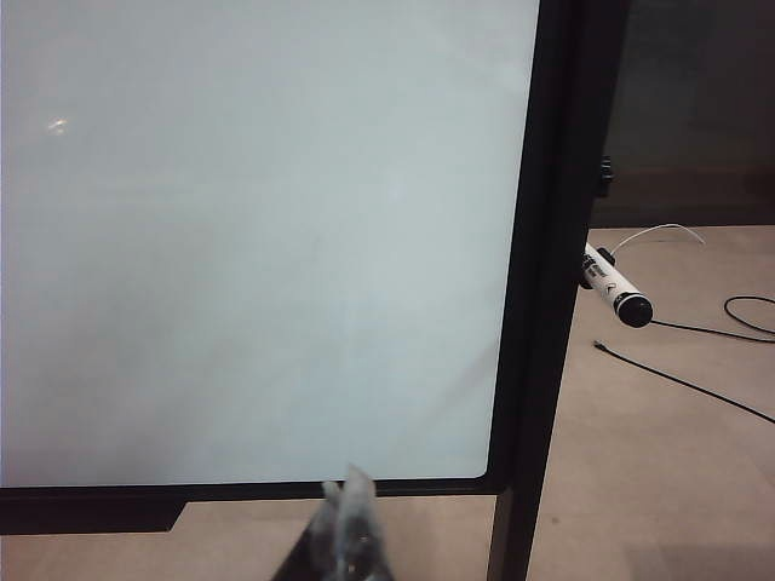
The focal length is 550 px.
1. Work out how far the gripper fingertips are from the pen at (616, 292). Reply in plain English.
Right now, the pen at (616, 292) is 20.8 cm from the gripper tips.
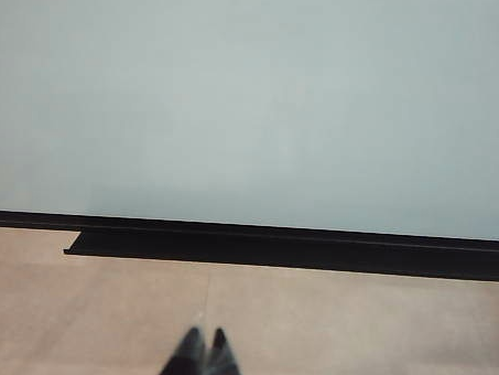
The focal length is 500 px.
2. Work out how far the gripper fingertips are from the whiteboard at (221, 49). Reply in plain English.
Right now, the whiteboard at (221, 49) is 42.6 cm from the gripper tips.
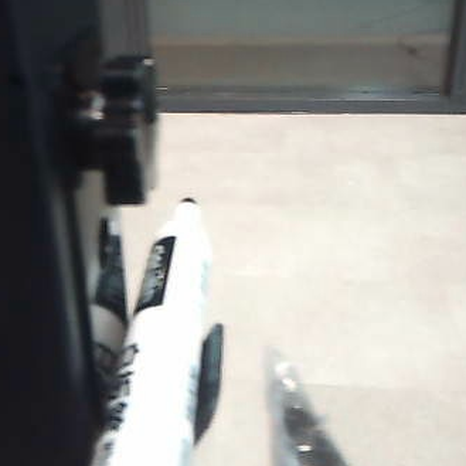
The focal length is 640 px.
3. Work out how far the gripper fingertips are from the pen at (156, 367). Reply in plain English.
Right now, the pen at (156, 367) is 1.6 cm from the gripper tips.
